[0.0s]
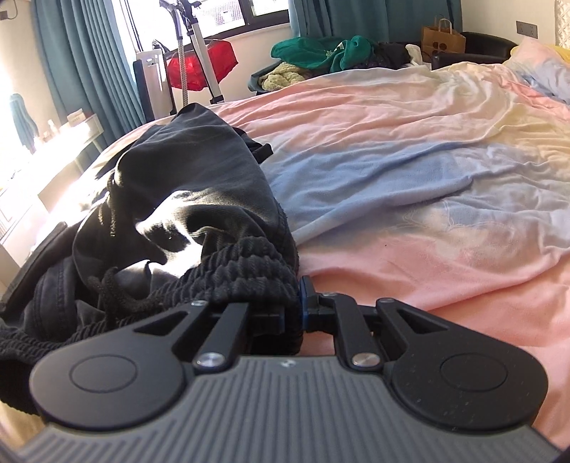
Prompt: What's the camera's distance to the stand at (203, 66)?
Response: It's 101.3 cm away.

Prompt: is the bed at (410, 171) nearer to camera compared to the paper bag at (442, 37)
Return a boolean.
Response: True

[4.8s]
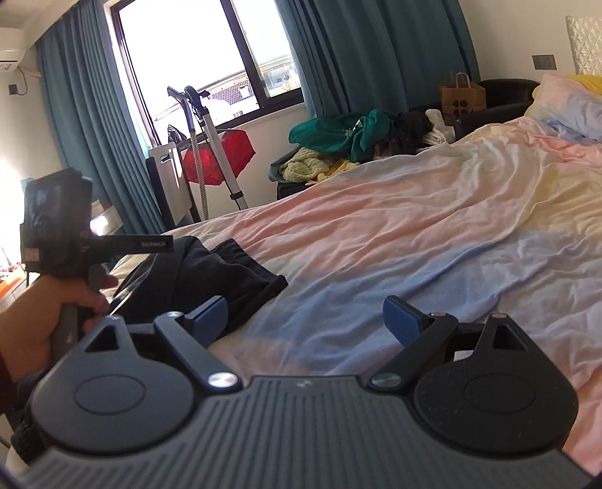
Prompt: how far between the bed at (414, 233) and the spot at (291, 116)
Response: About 151.4 cm, straight-line.

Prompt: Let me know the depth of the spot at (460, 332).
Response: 8.5 cm.

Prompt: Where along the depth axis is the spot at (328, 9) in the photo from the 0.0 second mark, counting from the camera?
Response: Roughly 126.2 cm from the viewpoint.

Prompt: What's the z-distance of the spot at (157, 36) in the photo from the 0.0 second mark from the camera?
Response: The camera is 144.0 cm from the spot at (157, 36) in the photo from the 0.0 second mark.

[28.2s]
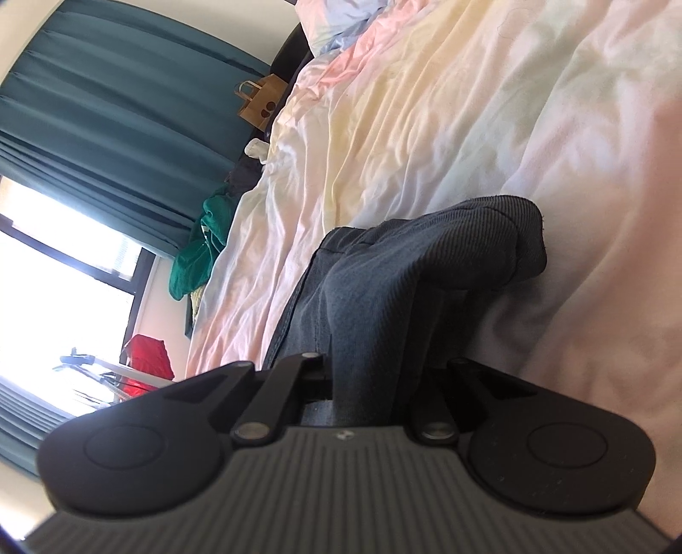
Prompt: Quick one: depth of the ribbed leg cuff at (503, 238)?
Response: The ribbed leg cuff at (503, 238) sits about 8.5 cm away.

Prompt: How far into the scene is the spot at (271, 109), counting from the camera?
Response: About 148.1 cm.

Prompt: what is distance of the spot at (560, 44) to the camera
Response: Maybe 14.0 cm.

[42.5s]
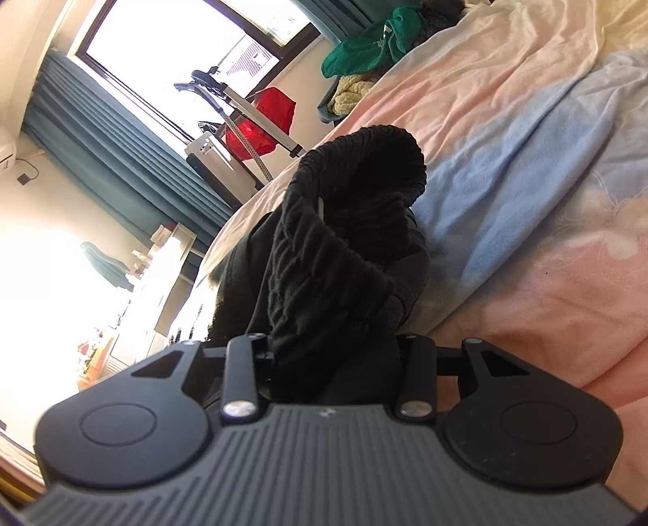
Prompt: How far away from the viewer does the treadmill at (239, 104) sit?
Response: About 108.0 cm.

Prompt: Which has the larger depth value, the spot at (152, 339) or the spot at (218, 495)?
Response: I'd go with the spot at (152, 339).

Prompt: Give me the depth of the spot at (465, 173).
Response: Roughly 27.2 cm from the viewpoint.

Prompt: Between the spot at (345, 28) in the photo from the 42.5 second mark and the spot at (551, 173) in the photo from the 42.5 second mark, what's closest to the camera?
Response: I'd say the spot at (551, 173) in the photo from the 42.5 second mark.

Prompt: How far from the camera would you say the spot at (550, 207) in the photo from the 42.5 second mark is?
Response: I'd estimate 17.3 cm.

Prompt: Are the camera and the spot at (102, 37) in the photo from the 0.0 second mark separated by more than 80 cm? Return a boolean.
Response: True

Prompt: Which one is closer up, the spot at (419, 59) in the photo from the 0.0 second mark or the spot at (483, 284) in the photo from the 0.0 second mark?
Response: The spot at (483, 284) in the photo from the 0.0 second mark.

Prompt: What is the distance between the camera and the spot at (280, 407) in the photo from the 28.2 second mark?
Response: That's 6.6 cm.

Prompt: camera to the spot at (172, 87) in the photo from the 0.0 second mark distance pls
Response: Close to 127.9 cm.

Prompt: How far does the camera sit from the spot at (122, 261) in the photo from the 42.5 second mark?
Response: Maybe 170.4 cm.

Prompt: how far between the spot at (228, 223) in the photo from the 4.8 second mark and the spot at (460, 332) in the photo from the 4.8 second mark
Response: That's roughly 62.4 cm.

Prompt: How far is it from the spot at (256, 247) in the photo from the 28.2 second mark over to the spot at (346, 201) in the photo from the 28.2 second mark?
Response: Around 24.3 cm, point to point.

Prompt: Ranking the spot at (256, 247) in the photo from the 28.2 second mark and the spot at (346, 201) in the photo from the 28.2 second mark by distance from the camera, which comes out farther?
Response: The farther one is the spot at (256, 247) in the photo from the 28.2 second mark.

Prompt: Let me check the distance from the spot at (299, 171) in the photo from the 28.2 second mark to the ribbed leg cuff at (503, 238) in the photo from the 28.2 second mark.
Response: Around 43.7 cm, point to point.

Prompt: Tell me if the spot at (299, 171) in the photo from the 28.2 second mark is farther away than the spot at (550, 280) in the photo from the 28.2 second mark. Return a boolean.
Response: True

